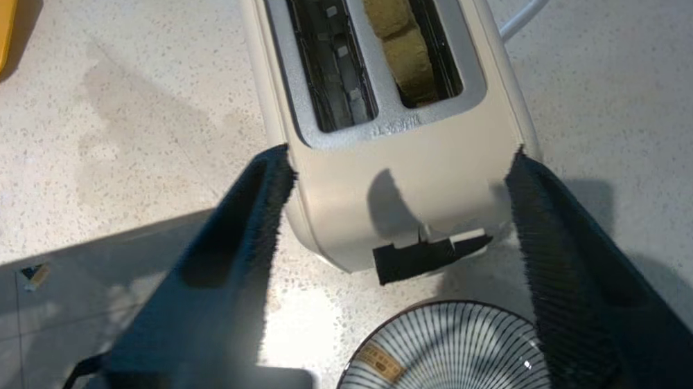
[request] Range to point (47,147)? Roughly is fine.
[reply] 15 inches
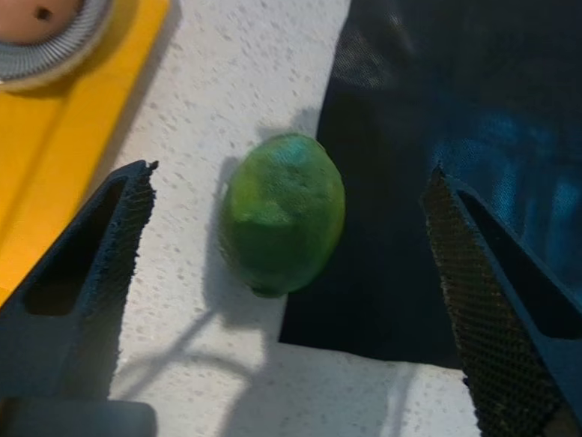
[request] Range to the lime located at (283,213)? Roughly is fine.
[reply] 8 inches
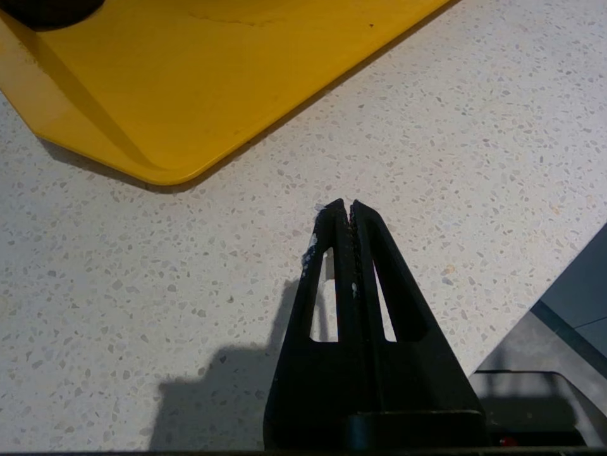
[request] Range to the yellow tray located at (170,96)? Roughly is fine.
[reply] 10 inches
